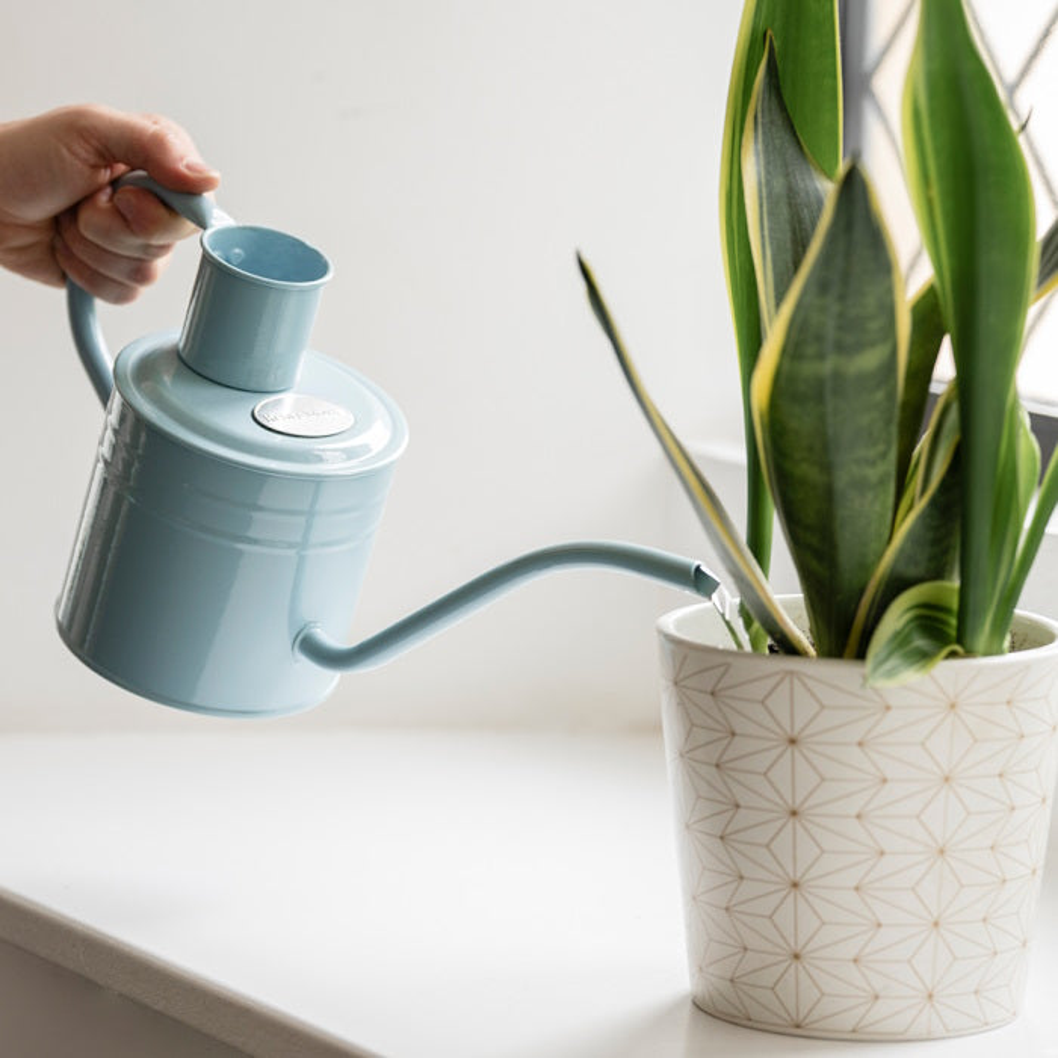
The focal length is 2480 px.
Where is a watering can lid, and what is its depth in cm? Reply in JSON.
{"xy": [256, 416], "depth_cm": 101.3}
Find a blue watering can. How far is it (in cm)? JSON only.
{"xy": [251, 496], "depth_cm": 99.7}
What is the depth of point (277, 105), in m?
1.393
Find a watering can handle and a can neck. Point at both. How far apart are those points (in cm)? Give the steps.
Watering can handle: at (85, 300), depth ≈ 115.1 cm
Can neck: at (253, 307), depth ≈ 101.5 cm
Offset across the image ≈ 9.4 cm
Depth offset = 115.1 - 101.5 = 13.6 cm
Straight-line distance = sqrt(offset across the image^2 + depth offset^2) = sqrt(9.4^2 + 13.6^2) = 16.5 cm
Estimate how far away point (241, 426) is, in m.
1.006
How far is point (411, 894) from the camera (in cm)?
115.3
